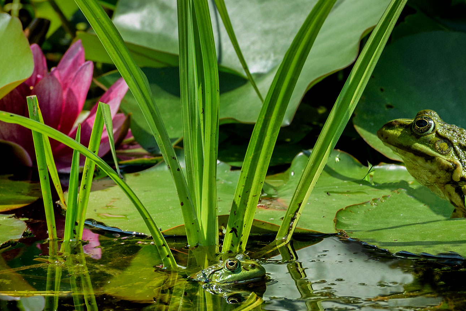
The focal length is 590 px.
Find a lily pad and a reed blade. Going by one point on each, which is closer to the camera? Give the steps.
Lily pad: at (273, 201), depth ≈ 22.1 cm
Reed blade: at (42, 168), depth ≈ 18.2 cm
Depths: 18.2 < 22.1
Closer: reed blade
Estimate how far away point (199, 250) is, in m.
0.178
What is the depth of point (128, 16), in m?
0.297
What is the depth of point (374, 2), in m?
0.285
